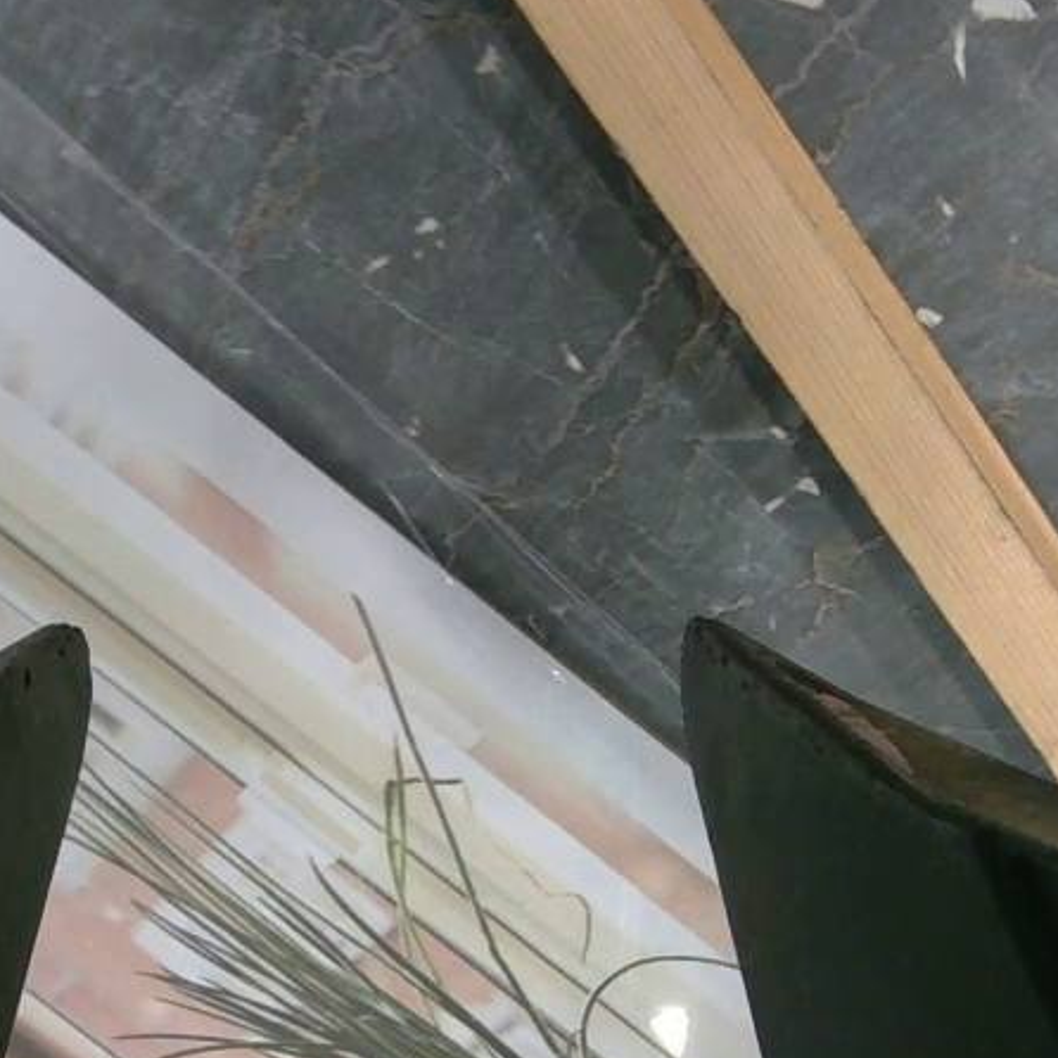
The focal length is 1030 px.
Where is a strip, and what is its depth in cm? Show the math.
Pixel: (610, 3)
Edges: (817, 426), (933, 345)
Apparent size = sqrt((933 - 817)^2 + (426 - 345)^2) = 141 px
True size: about 2.0 cm
Distance = focal length * true size / apparent size = 1030 * 2.0 / 141 = 14.6 cm
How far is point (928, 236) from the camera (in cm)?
14.9
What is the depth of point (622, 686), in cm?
18.8
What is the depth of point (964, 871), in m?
0.075
